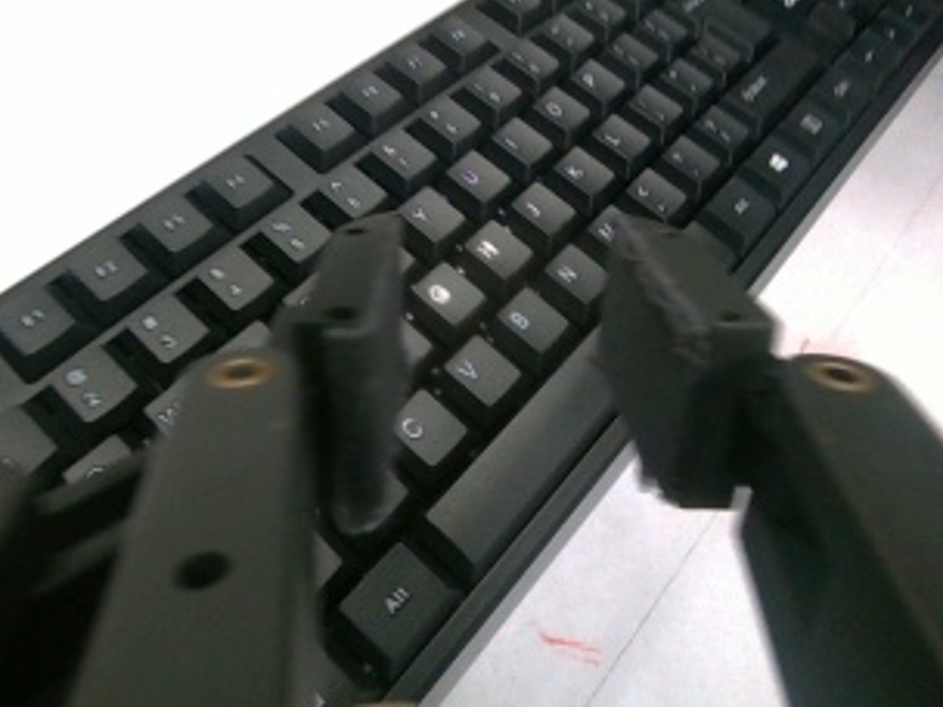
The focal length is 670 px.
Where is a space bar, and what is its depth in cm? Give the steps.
Position in the image: (485, 510)
Opposite edges: (502, 434), (557, 484)
Span in the image = √((557 - 502)² + (484 - 434)²) = 74 px
Physical span ≈ 1.6 cm
Distance = focal length × physical span / span in the image = 670 × 1.6 / 74 = 14.5 cm
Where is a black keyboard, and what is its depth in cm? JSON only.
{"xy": [674, 94], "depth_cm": 20.8}
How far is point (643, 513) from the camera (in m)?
0.16
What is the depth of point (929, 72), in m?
0.26
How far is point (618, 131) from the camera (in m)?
0.20
